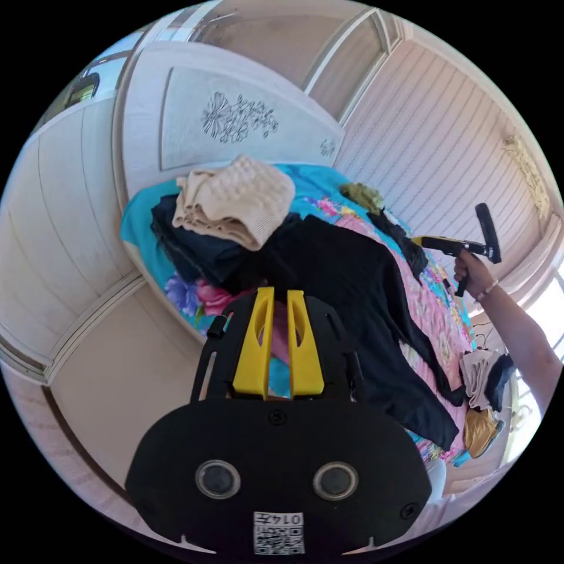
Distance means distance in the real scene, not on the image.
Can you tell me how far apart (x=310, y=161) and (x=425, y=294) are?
1.533 meters

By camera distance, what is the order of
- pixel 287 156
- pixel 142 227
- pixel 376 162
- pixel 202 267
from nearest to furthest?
pixel 202 267
pixel 142 227
pixel 287 156
pixel 376 162

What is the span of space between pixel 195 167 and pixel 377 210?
1523 millimetres

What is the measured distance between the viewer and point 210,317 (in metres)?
0.372

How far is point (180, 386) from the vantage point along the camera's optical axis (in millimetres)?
724

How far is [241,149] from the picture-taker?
0.663 meters

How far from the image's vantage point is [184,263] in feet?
1.054

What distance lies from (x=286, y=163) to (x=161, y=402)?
70.61 inches

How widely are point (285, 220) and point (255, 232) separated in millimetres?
134

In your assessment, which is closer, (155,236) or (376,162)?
(155,236)

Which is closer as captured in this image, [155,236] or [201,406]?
[201,406]

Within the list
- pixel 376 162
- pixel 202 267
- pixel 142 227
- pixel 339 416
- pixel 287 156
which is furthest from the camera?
pixel 376 162

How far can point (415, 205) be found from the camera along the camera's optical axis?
5.468 feet

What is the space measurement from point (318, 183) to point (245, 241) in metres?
1.223

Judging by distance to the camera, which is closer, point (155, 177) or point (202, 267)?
point (202, 267)

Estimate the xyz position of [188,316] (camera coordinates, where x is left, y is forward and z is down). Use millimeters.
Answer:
(247, 388, 75)

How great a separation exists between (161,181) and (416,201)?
2.674 m

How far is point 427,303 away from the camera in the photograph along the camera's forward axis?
0.799 meters

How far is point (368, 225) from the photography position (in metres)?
0.998

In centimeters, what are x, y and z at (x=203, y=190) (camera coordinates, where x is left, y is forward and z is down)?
(19.3, 33.2, -23.5)

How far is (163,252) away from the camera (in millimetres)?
377

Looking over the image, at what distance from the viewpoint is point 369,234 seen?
0.925m

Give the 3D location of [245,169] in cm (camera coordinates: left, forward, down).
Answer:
(11.5, 42.2, -36.2)
